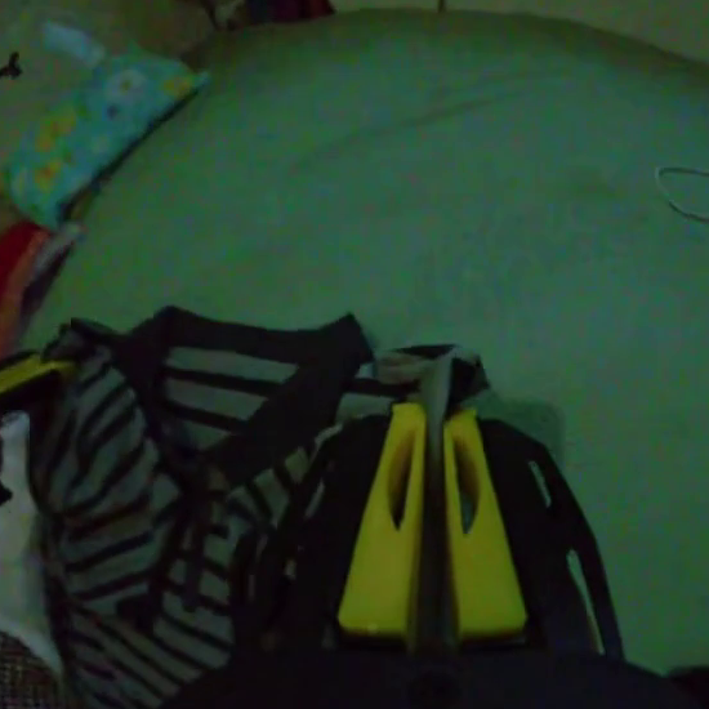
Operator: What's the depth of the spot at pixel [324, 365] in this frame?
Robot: 13 inches.
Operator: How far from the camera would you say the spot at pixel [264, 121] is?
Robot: 25 inches.
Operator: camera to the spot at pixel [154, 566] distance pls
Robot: 13 inches.
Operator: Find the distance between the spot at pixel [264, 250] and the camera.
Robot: 18 inches.
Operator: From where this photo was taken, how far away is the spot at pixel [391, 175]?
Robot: 18 inches.
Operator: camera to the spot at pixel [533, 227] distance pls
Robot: 14 inches.
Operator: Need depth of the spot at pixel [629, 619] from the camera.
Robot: 7 inches.
